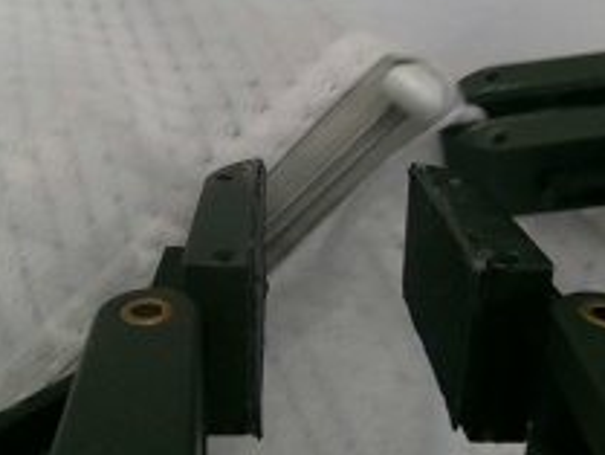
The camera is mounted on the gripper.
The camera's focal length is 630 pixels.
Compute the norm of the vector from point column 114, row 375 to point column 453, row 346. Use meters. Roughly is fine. The distance is about 0.04 meters.
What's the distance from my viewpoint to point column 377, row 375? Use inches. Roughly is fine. 5 inches.
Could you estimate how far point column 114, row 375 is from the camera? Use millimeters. Its depth is about 60 millimeters.
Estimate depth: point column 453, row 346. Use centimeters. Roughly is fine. Point column 453, row 346 sits about 8 centimeters away.
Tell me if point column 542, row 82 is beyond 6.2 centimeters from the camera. Yes.
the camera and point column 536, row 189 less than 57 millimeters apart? No.
